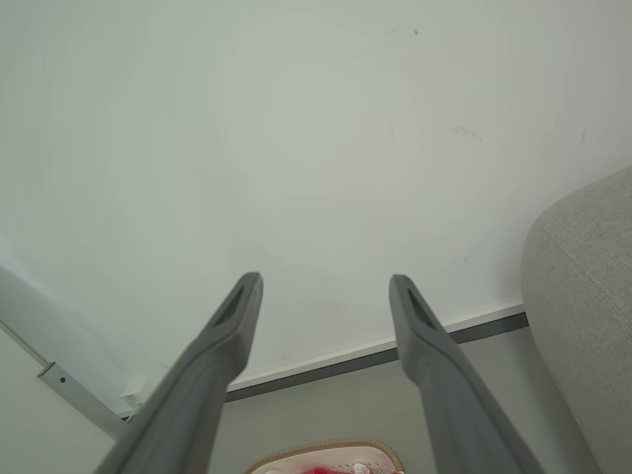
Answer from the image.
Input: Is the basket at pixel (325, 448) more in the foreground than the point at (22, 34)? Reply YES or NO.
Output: YES
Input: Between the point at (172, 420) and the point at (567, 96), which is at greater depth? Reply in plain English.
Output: It's the point at (567, 96).
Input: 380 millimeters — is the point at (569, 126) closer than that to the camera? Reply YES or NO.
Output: NO
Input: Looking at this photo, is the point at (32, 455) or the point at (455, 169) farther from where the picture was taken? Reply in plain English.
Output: The point at (32, 455) is more distant.
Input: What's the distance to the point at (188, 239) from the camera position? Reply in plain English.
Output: Roughly 692 millimeters from the viewpoint.
